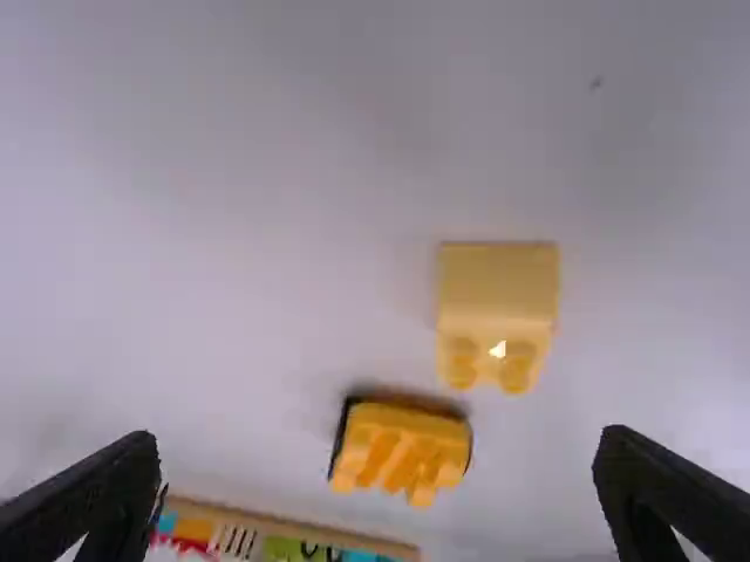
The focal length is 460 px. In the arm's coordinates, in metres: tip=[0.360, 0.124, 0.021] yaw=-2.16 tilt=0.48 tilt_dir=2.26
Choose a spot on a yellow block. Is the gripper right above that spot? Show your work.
Yellow block: at (496, 287)
Spot straight below the gripper: (409, 244)
Gap right in the image ≈ 0.024 m
Gap up in the image ≈ -0.002 m
Image right, in the arm's axes = (cos(yaw), sin(yaw)) = (cos(-2.16), sin(-2.16)) = (-0.556, -0.831)
Image up, in the arm's axes = (-sin(yaw), cos(yaw)) = (0.831, -0.556)
Move = gap right * image right + gap up * image up = 0.024 * (-0.556, -0.831) + (-0.002) * (0.831, -0.556) = (-0.015, -0.019) m
Goal = tip + move = (0.360, 0.124) + (-0.015, -0.019) = (0.345, 0.105) m
Distance to move = sqrt((-0.015)^2 + (-0.019)^2) = 0.024 m
Lined up (within 0.02 m)? 0.024 >= 0.02, so no
